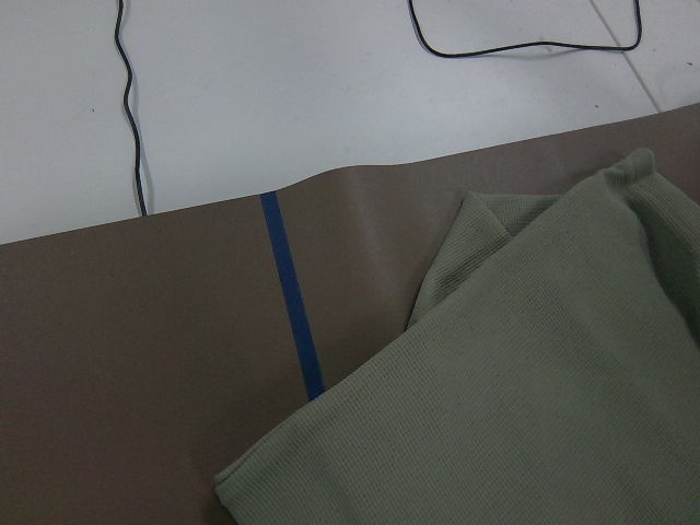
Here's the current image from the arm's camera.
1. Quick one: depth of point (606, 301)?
31.5 centimeters
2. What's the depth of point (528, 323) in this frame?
30.7 centimeters
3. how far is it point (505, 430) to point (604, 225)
15.3 centimeters
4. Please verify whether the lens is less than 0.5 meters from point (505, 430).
Yep
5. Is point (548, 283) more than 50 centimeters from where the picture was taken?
Nope
